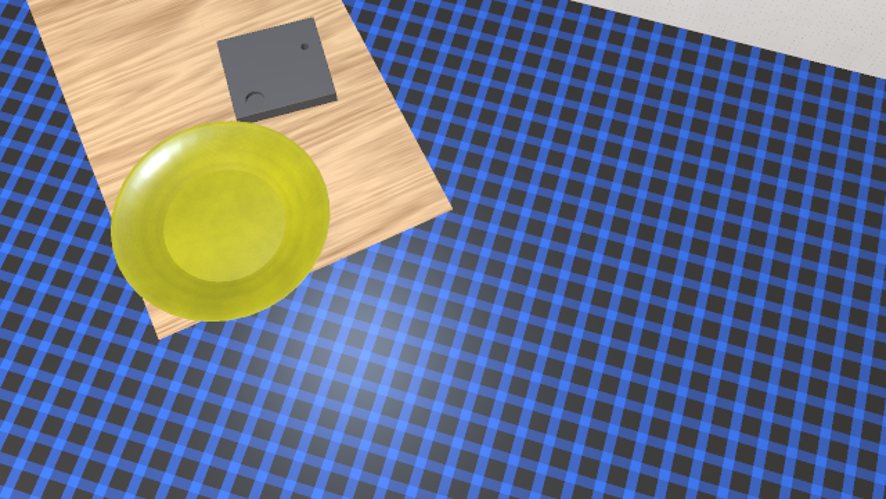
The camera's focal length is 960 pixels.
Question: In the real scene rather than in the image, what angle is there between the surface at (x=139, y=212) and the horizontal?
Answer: 23 deg

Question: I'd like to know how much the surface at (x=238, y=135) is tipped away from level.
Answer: 23 deg

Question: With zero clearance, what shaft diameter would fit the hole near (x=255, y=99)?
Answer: 0.017 m

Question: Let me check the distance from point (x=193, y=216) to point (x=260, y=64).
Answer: 0.153 m

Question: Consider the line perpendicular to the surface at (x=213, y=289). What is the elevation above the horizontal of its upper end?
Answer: 67 deg

